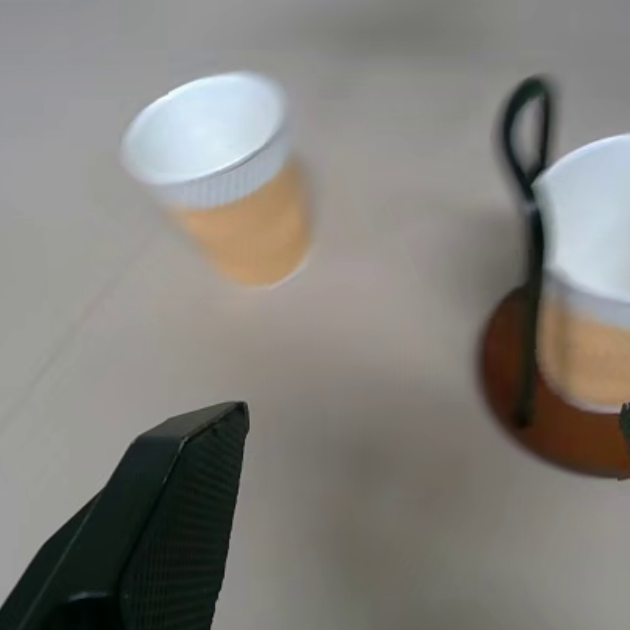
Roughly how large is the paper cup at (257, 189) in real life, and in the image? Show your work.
Real size ≈ 9.9 cm
Endpoints: (170, 92), (308, 245)
Size in pixels = √((308 − 170)² + (245 − 92)²) = 206 px
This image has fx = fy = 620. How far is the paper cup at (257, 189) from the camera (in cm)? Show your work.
Distance from the camera = focal length × real size / size in pixels = 620 × 9.9 / 206 = 29.8 cm
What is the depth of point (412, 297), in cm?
31.2
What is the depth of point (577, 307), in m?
0.203
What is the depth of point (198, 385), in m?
0.307
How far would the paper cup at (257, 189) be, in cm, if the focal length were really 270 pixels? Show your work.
Distance from the camera = focal length × real size / size in pixels = 270 × 9.9 / 206 = 13.0 cm
